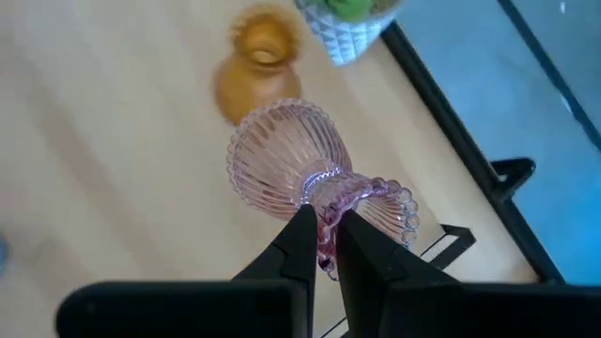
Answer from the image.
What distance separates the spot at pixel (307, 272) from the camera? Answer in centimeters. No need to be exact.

6 centimeters

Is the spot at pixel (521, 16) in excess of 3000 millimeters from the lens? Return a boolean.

false

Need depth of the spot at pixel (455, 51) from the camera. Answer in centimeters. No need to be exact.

141 centimeters

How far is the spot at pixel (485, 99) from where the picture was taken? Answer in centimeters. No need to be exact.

142 centimeters

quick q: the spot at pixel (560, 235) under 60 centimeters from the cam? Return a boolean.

false

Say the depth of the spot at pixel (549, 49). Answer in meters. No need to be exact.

1.50 meters

